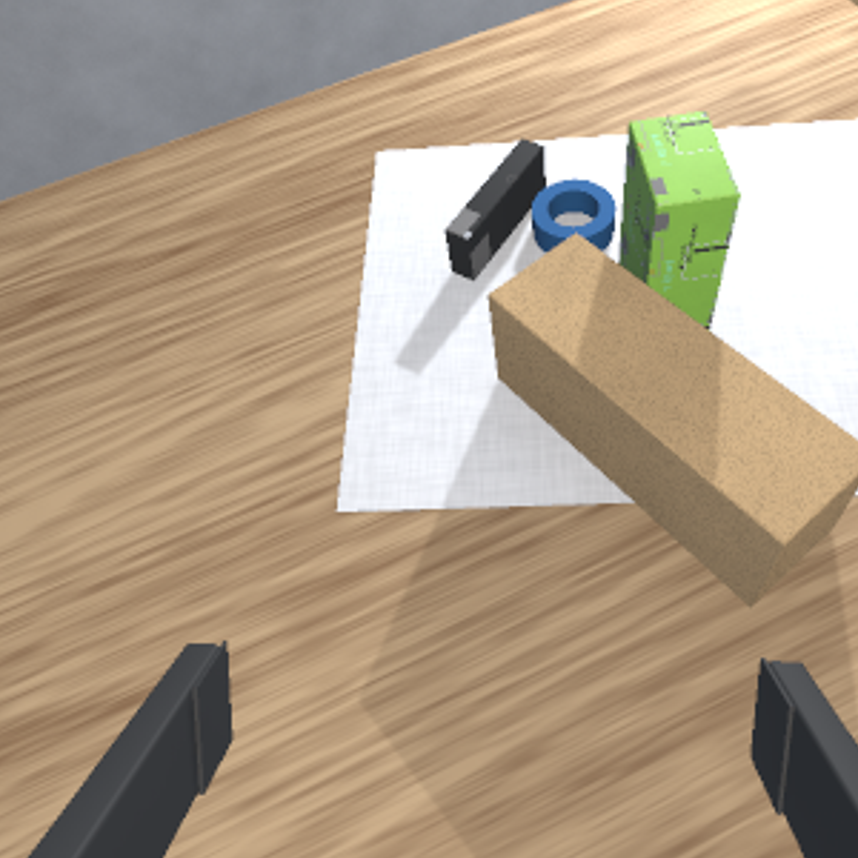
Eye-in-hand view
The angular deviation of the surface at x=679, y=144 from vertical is 90 degrees.
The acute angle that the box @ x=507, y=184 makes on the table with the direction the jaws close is 60 degrees.
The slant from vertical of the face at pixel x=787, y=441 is 90 degrees.
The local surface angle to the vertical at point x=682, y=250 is 0 degrees.
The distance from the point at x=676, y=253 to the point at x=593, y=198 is 13.5cm.
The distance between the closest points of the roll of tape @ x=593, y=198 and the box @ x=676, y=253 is 2.5cm.
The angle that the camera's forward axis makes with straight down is 33 degrees.
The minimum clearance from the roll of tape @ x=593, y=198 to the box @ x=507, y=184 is 0.8cm.
